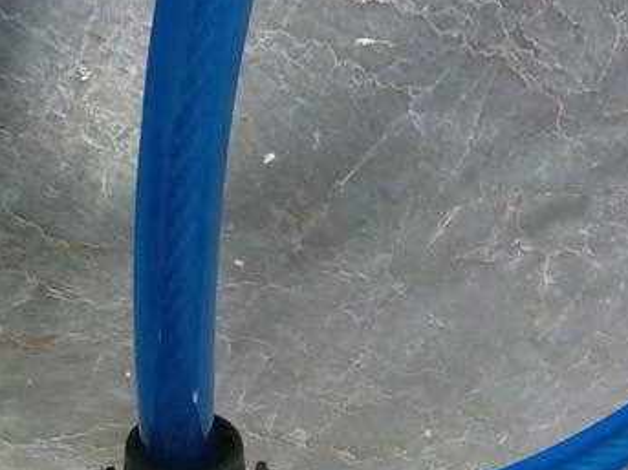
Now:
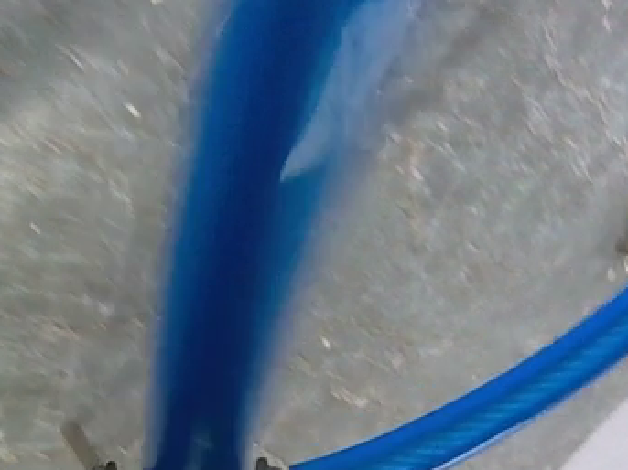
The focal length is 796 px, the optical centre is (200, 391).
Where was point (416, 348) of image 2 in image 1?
[525, 426]
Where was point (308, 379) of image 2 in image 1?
[405, 463]
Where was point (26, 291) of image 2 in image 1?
[115, 427]
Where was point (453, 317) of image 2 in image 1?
[570, 395]
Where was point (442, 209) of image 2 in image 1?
[571, 305]
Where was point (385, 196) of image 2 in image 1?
[509, 302]
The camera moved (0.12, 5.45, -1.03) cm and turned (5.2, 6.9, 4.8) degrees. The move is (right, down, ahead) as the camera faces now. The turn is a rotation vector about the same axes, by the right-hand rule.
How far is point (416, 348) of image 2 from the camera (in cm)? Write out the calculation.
Match in image 1: (525, 426)
Lens distortion: small
With the camera's turn undone = (525, 426) rotated by (-5.2, -6.9, -4.8) degrees = (424, 473)
Disparity in y = 473 - 348 = 125 px
Pixels from centre = 473 - 391 = 82 px
Depth = (focal length * move down - pixels from centre * move ahead) / disparity = (796 * 5.45 - 82 * (-1.03)) / 125 = (4338.2 - (-84.46)) / 125 = 4422.66 / 125 = 35.4 cm
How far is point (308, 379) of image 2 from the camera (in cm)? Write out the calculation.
Match in image 1: (405, 463)
Lens distortion: small
With the camera's turn undone = (405, 463) rotated by (-5.2, -6.9, -4.8) degrees = (315, 521)
Disparity in y = 521 - 379 = 142 px
Pixels from centre = 521 - 391 = 130 px
Depth = (focal length * move down - pixels from centre * move ahead) / disparity = (796 * 5.45 - 130 * (-1.03)) / 142 = (4338.2 - (-133.9)) / 142 = 4472.1 / 142 = 31.5 cm
